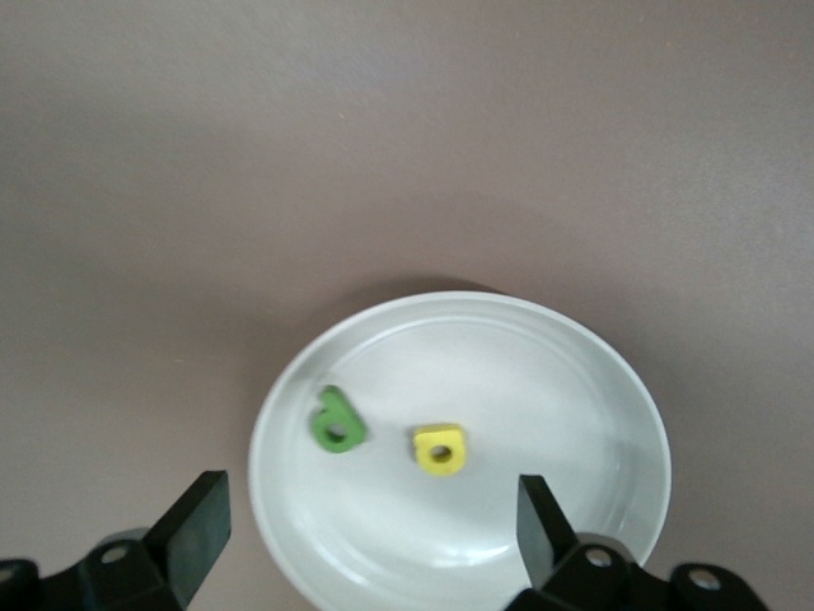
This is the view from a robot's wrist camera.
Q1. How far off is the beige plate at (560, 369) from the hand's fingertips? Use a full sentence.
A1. Right now, the beige plate is 11.0 centimeters from the gripper tips.

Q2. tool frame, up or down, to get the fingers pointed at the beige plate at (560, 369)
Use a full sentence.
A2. For pointing at the beige plate at (560, 369), the required vertical shift in the end effector's frame is up.

